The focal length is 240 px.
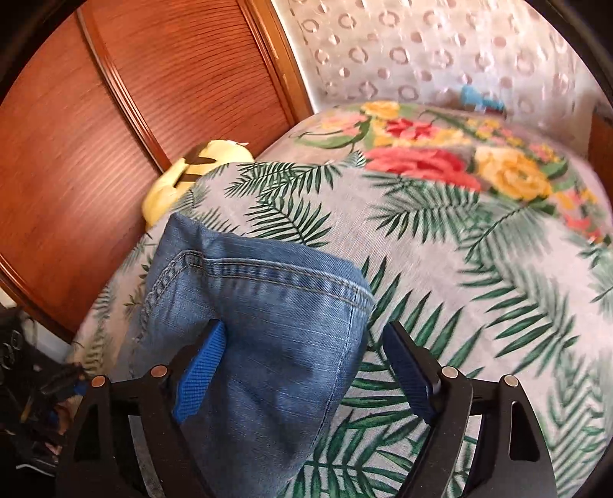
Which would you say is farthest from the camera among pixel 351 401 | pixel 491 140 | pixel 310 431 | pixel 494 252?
pixel 491 140

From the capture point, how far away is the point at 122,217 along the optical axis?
23.26 inches

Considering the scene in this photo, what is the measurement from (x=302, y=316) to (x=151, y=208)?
549mm

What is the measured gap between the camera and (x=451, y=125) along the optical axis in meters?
0.726

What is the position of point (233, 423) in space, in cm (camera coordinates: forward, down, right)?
(9.5, 7.7, -3.4)

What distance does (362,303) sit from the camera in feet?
0.355

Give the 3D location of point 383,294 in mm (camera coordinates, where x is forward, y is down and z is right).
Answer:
(151, 20, 53)

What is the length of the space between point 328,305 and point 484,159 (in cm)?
82.1

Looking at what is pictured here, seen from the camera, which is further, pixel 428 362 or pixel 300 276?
pixel 300 276

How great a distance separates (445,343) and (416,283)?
4.6 centimetres

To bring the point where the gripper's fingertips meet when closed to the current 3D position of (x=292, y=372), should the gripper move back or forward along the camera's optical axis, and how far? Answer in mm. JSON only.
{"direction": "back", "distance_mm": 30}

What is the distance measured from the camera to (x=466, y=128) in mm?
689

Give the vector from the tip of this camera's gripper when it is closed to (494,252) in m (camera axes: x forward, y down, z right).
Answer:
(0.012, -0.046, 0.145)

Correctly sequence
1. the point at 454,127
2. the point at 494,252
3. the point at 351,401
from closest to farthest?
the point at 351,401 < the point at 494,252 < the point at 454,127

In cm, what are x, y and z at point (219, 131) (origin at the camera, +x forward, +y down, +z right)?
(76.4, -49.8, -31.4)

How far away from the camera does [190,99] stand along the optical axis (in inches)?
24.34

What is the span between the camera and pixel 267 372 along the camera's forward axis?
10.2 centimetres

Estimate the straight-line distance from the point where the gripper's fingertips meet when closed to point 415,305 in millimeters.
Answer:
71

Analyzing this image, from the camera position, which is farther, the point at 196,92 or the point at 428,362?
the point at 196,92

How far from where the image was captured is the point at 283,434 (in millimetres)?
91

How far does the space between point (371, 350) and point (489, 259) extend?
0.112 meters

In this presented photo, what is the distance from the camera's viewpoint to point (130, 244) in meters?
0.638

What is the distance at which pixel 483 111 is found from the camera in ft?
3.073

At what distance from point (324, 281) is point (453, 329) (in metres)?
0.089

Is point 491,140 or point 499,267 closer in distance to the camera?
point 499,267

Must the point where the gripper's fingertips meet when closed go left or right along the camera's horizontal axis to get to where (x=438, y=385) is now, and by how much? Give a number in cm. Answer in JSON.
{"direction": "right", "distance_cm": 4.5}

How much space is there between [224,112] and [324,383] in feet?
3.141
